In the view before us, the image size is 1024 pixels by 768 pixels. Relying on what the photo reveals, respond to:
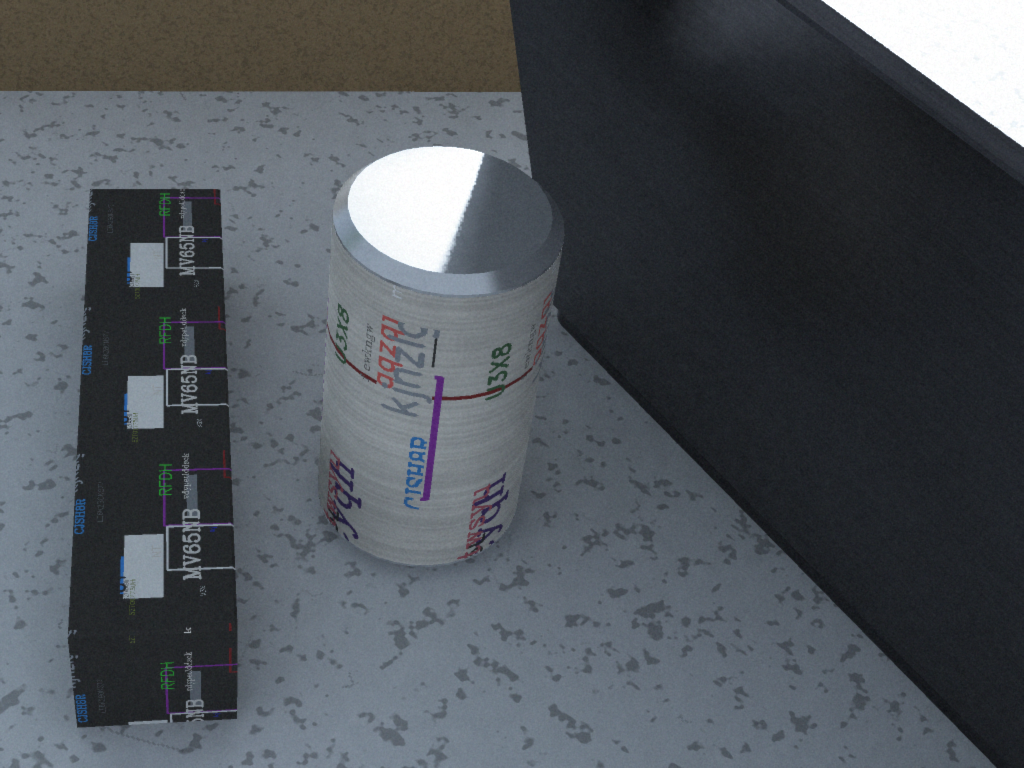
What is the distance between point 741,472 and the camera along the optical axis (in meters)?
0.554

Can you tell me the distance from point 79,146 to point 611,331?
0.780 ft

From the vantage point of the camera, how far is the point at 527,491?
565 millimetres

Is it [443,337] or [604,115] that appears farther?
[604,115]

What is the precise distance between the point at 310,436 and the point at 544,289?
0.442 ft

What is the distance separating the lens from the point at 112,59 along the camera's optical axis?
0.691 m

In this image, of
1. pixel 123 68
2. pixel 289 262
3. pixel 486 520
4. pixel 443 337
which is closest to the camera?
pixel 443 337

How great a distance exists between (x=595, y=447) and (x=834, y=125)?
0.211 m

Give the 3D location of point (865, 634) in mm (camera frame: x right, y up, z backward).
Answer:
(113, -80, -534)

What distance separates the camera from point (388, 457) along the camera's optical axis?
498mm

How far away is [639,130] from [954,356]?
12.6 cm

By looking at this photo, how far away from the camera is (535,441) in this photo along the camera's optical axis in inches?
22.92

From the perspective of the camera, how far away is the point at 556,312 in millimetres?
633

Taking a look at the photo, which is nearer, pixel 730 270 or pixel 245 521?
pixel 730 270

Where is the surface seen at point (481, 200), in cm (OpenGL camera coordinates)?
(-0.9, 5.2, -47.7)

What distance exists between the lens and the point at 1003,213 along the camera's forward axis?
14.03 inches

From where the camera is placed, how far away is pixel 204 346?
1.754 ft
